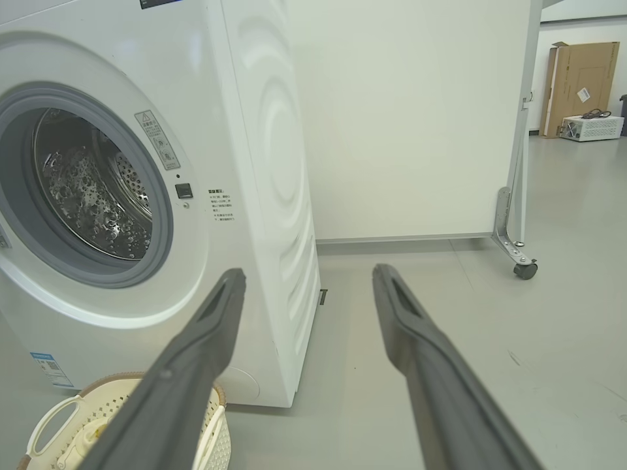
The white partition near (409,117) is how far from the camera (centimetres)? Roughly is fine. About 97 cm
Which is farther out, the point at (333,232) or the cardboard box near (578,78)? The cardboard box near (578,78)
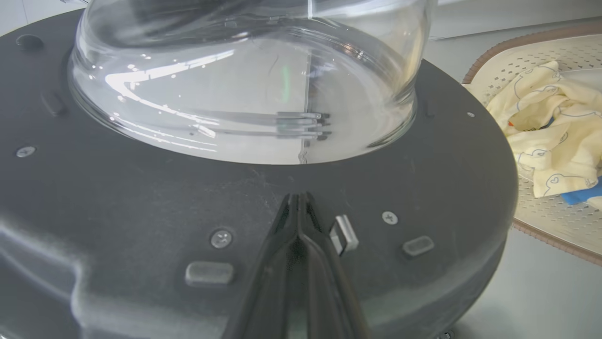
The point at (469,55) is how far from the camera (centimetres)? Roughly is fine. About 48 cm
Which is farther out, the point at (490,311) or the point at (562,103)? The point at (490,311)
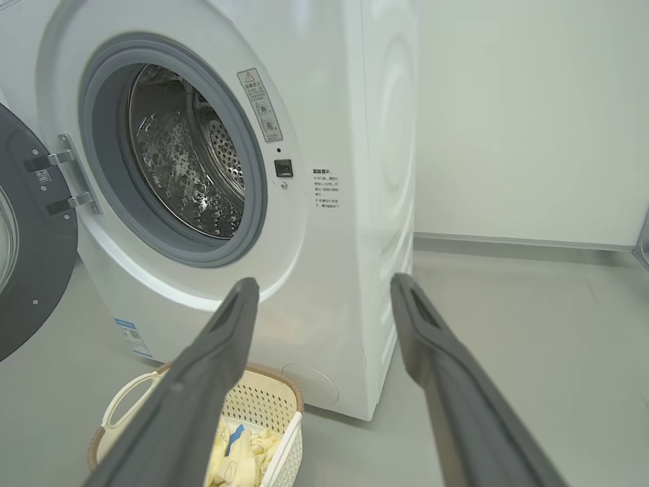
The big white front-loading washing machine near (367,203) is how far from the camera (centimetres)? Roughly is fine. About 41 cm
Which is farther out, the tall pale warning sticker near (259,103) or the grey rubber seal near (103,168)? The grey rubber seal
